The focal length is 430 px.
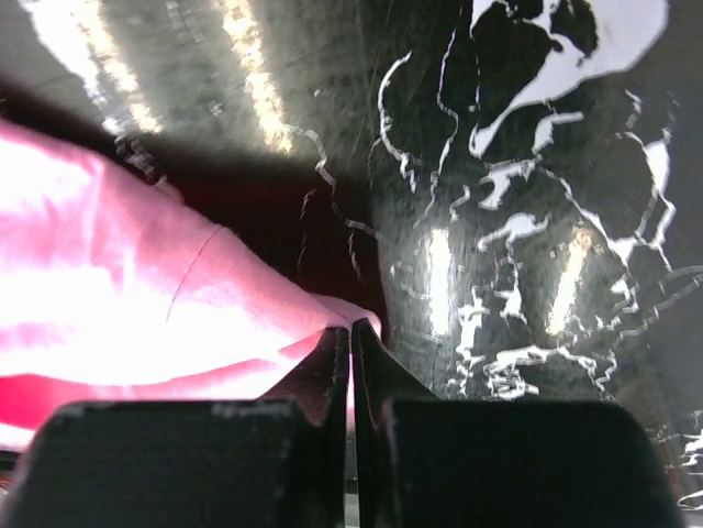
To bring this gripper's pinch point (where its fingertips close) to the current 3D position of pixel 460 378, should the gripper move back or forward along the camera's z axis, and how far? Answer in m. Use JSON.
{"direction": "forward", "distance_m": 0.062}

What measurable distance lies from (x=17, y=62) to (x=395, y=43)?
10.2 centimetres

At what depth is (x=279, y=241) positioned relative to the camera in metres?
0.15

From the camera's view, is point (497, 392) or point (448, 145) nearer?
point (448, 145)

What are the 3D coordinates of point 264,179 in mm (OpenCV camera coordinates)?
(-29, -28, 134)

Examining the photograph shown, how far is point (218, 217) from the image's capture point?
0.15m

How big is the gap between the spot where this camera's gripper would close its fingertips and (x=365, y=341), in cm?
3.4

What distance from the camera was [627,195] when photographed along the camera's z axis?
0.400ft

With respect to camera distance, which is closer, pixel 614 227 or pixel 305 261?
pixel 614 227

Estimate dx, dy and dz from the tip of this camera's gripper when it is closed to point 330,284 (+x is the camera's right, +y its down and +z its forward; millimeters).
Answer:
(-8, -13, 20)

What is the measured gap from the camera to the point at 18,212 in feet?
0.43

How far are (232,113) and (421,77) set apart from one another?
0.05 meters

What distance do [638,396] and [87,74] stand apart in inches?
9.96

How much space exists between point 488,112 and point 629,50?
3.2 centimetres

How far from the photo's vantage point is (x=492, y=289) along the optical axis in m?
0.16

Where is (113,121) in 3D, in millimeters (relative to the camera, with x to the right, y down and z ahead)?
(-71, -43, 125)

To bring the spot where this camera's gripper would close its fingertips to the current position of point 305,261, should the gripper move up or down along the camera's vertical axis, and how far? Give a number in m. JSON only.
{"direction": "up", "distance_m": 0.022}

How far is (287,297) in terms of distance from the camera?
0.448 feet

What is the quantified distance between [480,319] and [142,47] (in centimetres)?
14.5

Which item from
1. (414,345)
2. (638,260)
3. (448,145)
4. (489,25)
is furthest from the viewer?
(414,345)

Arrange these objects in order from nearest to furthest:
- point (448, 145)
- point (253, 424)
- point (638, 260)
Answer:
point (253, 424)
point (448, 145)
point (638, 260)

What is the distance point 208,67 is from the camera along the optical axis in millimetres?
109

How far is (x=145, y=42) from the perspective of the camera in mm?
106

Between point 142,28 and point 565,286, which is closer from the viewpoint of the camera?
point 142,28

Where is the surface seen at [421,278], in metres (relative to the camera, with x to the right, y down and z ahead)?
(0.024, 0.004, 0.160)

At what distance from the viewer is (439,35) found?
3.82 inches

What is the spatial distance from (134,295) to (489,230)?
4.47 inches
